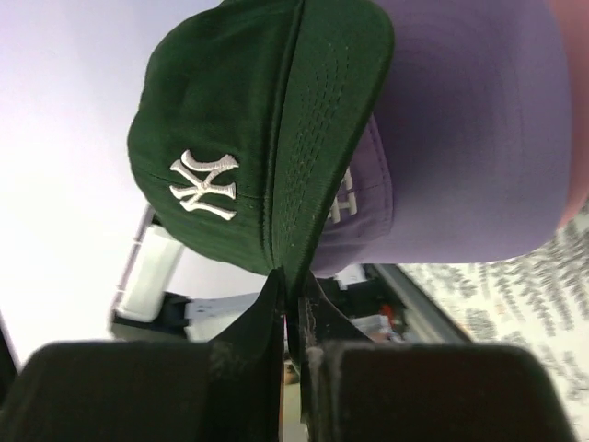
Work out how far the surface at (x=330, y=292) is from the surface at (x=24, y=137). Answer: 30.5 in.
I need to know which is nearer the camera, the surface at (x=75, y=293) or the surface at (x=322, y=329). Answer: The surface at (x=322, y=329).
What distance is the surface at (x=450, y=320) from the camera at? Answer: 16.1 in.
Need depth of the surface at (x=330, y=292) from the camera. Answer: 24.5 in.
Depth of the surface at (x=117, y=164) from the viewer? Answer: 33.3 in.
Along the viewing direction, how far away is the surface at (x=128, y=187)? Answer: 33.9 in.
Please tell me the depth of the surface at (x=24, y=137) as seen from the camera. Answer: 32.0 in.
